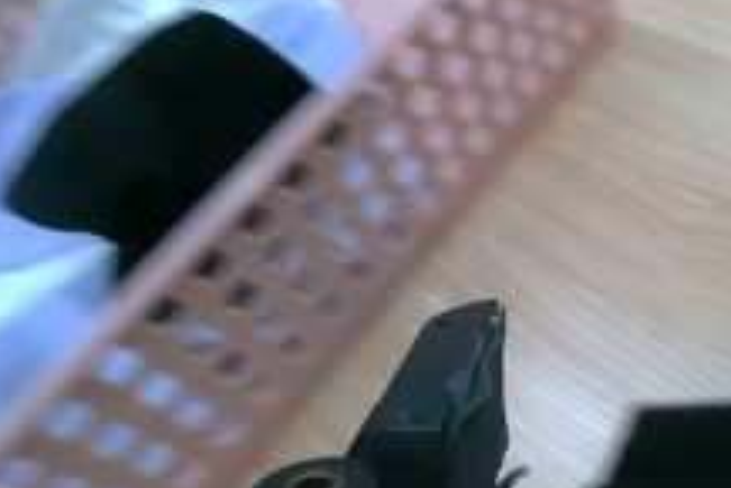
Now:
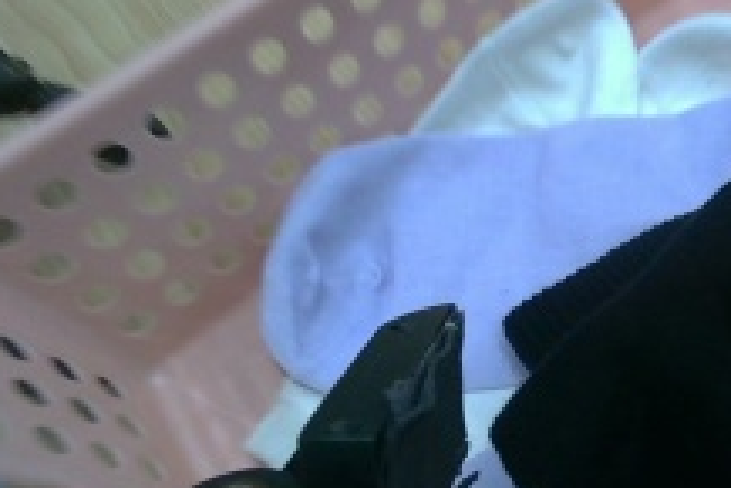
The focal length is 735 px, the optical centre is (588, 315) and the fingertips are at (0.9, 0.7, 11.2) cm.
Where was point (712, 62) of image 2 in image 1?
out of view
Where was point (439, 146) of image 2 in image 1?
[33, 94]
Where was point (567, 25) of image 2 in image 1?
out of view
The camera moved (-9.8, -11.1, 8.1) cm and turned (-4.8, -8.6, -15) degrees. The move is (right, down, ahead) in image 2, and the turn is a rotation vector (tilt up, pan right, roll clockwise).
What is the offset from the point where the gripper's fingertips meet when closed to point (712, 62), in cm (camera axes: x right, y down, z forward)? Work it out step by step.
In image 1: out of view, so can't triangulate
Depth by eye ≈ 22.8 cm
Right of the camera = (x − centre x) × depth / focal length = (712 − 588) × 22.8 / 735 = 3.8 cm
Down from the camera = (y − centre y) × depth / focal length = (62 − 315) × 22.8 / 735 = -7.8 cm
Offset = (right, down, depth) − fingertips = (3.8, -7.8, 22.8) − (0.9, 0.7, 11.2) = (2.9, -8.5, 11.6) cm
Would the fingertips close on that exact spot? no
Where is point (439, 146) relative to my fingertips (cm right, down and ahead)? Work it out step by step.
In image 1: (33, 94)
Lens distortion: small
Corrected for the turn = (33, 94) rotated by (4.8, 8.6, 15) degrees = (250, -68)
Disparity in y = -68 − 146 = -214 px
Pixels from centre = -68 − 315 = -383 px
Depth = (focal length × move down − pixels from centre × move ahead) / disparity = (735 × (-11.1) − (-383) × 8.1) / (-214) = (-8158.5 − (-3102.3)) / (-214) = -5056.2 / (-214) = 23.6 cm
Right of the camera = (x − centre x) × depth / focal length = (439 − 588) × 23.6 / 735 = -4.8 cm
Down from the camera = (y − centre y) × depth / focal length = (146 − 315) × 23.6 / 735 = -5.4 cm
Offset = (right, down, depth) − fingertips = (-4.8, -5.4, 23.6) − (0.9, 0.7, 11.2) = (-5.7, -6.1, 12.4) cm
Would the fingertips close on that exact spot? no
